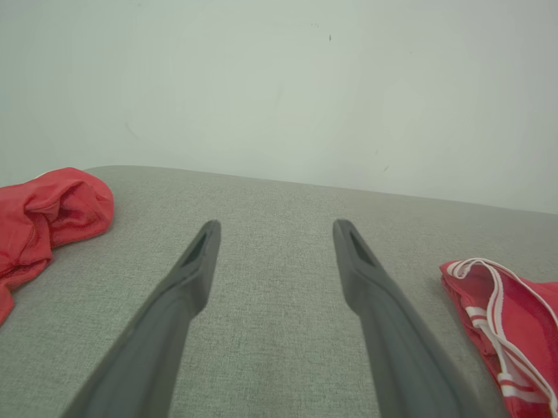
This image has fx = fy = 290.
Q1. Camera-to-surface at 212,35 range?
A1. roughly 53.0 cm

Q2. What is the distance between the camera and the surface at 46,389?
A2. roughly 16.1 cm

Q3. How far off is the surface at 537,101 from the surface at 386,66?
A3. roughly 34.5 cm

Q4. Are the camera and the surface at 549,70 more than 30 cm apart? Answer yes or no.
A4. yes

